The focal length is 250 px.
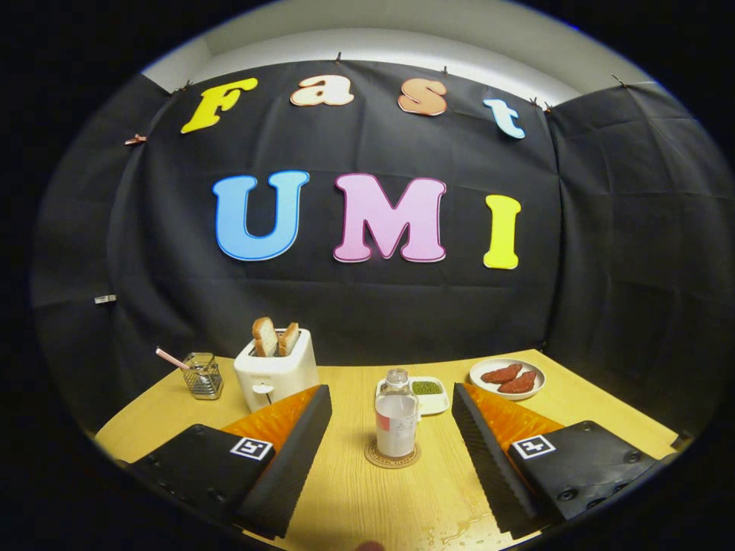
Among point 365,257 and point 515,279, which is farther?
point 515,279

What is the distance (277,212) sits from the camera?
2.295ft

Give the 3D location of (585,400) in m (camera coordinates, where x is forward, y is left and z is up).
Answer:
(0.336, -0.491, -0.331)

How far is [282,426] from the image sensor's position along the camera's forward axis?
9.1 cm

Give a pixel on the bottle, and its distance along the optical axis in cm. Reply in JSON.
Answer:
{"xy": [396, 417], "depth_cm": 25.8}

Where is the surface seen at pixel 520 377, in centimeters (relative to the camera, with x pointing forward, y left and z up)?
(48.0, -36.6, -28.7)

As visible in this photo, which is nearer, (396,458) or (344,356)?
(396,458)

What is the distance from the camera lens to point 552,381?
1.500ft

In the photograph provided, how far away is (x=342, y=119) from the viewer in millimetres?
725

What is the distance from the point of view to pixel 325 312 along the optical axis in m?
0.725

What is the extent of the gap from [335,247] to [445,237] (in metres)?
0.346

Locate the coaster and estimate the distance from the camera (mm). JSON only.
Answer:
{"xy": [393, 456], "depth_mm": 277}

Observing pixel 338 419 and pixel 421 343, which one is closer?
pixel 338 419

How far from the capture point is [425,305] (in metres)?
0.763

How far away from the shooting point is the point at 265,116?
68.2 cm

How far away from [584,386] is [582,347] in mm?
519

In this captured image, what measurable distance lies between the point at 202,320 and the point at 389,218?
2.280 feet

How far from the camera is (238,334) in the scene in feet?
2.232

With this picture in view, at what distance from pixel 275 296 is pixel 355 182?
46.1cm
